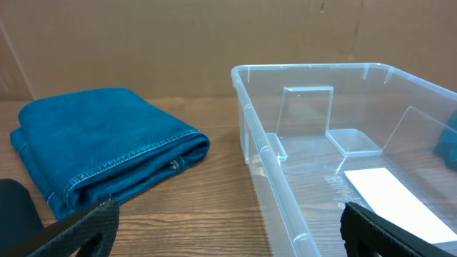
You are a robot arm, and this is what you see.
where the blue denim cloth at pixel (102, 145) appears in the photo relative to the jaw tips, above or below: above
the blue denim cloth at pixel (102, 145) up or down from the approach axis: down
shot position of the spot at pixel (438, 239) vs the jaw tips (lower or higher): lower
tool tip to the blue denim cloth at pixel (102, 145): 28 centimetres
